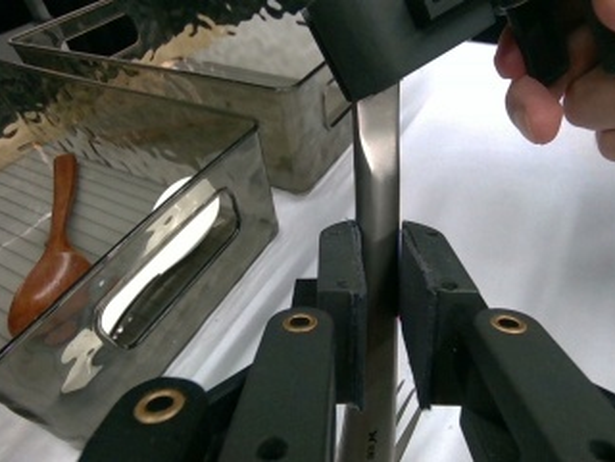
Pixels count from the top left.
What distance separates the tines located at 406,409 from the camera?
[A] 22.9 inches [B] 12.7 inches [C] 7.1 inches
C
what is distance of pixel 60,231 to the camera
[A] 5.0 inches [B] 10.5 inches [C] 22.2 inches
B
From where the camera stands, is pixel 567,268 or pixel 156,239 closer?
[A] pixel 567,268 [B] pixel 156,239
B
